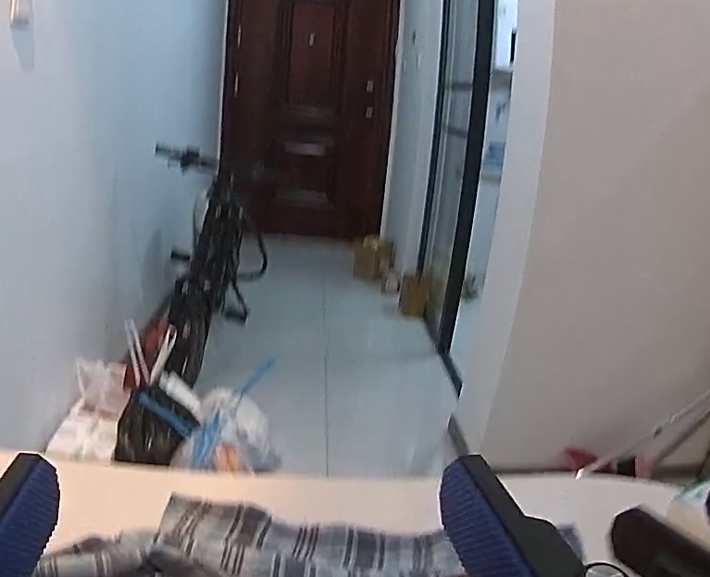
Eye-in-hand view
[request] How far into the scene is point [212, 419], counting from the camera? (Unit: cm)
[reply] approx. 150.0 cm
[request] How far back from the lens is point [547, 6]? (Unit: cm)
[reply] approx. 134.7 cm
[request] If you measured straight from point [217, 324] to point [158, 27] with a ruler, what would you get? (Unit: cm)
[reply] approx. 139.5 cm
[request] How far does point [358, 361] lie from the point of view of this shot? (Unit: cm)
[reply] approx. 249.0 cm
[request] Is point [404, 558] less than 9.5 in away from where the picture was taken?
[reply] no
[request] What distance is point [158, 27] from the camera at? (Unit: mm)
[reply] approx. 2094 mm
